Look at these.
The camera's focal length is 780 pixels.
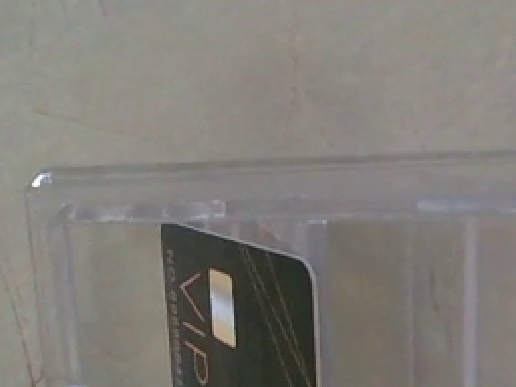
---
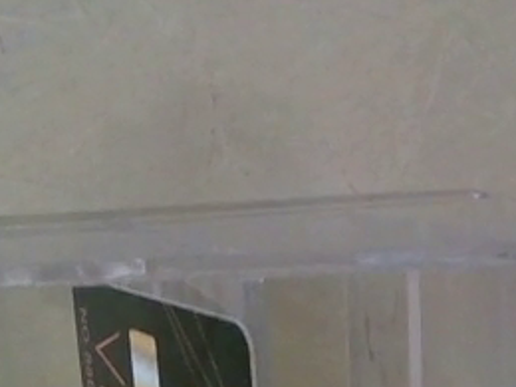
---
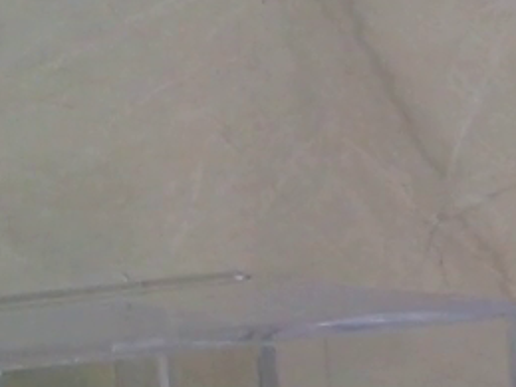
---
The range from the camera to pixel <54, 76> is 14.9 cm.
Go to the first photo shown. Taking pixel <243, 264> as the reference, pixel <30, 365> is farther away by 4.1 cm.
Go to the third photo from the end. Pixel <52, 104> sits 14.5 cm from the camera.
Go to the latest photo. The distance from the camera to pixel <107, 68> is 15.1 cm.
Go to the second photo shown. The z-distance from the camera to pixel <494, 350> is 13.9 cm.
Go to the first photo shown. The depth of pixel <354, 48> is 14.1 cm.
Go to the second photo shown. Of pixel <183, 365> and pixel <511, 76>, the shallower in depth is pixel <183, 365>.
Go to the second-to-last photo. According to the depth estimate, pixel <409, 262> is 13.6 cm from the camera.
